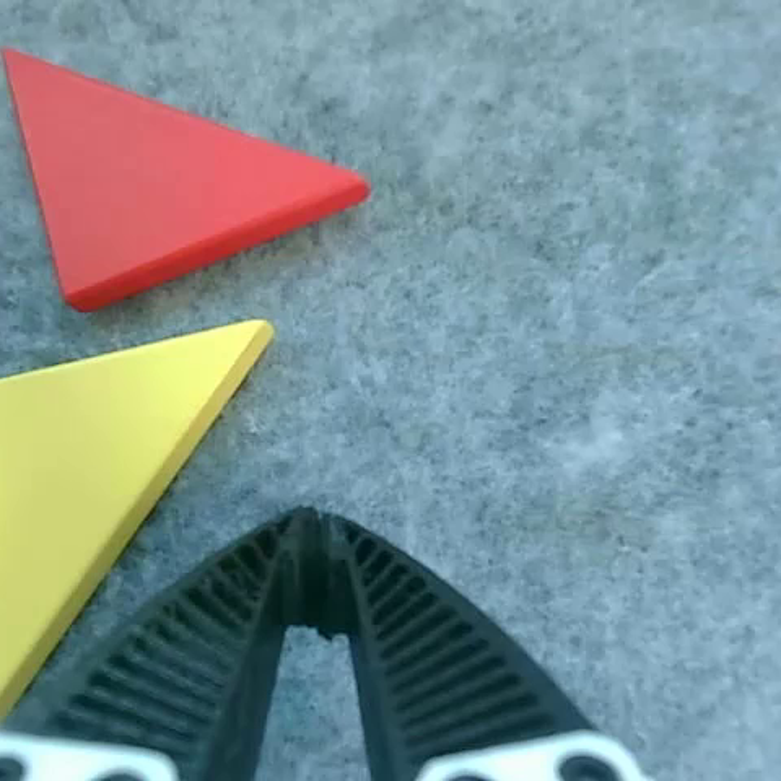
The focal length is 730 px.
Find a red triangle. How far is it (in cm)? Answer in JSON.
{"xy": [155, 191], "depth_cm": 15.5}
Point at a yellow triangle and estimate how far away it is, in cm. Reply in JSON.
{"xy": [72, 448], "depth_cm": 14.5}
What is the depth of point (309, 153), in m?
0.16
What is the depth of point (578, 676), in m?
0.13
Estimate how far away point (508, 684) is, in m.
0.09
